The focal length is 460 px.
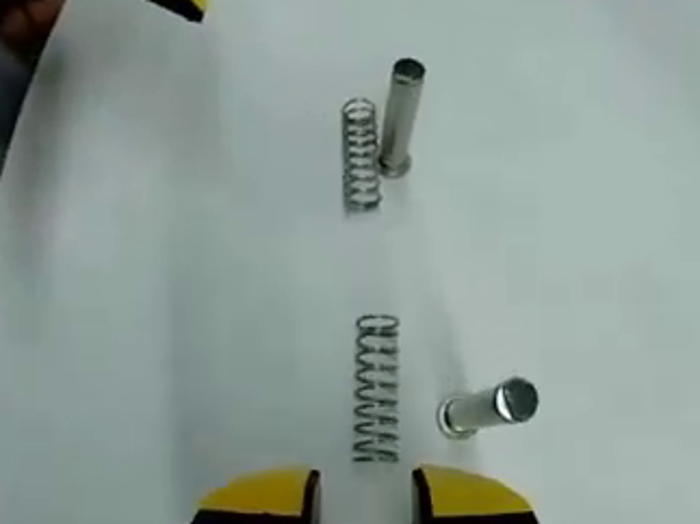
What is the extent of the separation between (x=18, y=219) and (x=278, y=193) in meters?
0.135

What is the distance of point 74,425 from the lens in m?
0.148

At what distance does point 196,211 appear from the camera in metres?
0.187

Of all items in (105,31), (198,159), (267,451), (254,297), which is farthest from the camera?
(105,31)

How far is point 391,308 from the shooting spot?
172mm

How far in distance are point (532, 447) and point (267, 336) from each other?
4.21 inches

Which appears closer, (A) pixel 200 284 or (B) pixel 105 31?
(A) pixel 200 284

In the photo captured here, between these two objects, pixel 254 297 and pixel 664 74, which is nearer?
pixel 254 297

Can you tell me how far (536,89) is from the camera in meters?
0.224

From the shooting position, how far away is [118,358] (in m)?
0.160

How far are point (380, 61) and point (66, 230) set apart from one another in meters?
0.179

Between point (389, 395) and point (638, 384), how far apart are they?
107 mm

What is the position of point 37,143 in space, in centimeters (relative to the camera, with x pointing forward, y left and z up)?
(20.4, 17.1, 6.6)

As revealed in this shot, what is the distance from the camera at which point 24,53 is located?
23.0 centimetres

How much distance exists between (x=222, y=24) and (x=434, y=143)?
0.486 ft

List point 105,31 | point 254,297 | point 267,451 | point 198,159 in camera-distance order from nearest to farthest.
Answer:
point 267,451 → point 254,297 → point 198,159 → point 105,31

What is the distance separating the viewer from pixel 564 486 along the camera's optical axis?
0.144 meters

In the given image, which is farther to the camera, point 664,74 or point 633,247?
point 664,74

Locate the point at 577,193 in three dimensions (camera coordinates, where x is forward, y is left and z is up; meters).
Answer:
(0.197, -0.108, 0.033)

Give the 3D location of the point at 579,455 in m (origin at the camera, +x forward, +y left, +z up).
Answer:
(0.148, -0.088, -0.074)

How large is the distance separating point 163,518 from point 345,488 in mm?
67

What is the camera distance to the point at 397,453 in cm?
14.9

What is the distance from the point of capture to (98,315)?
16.7 cm
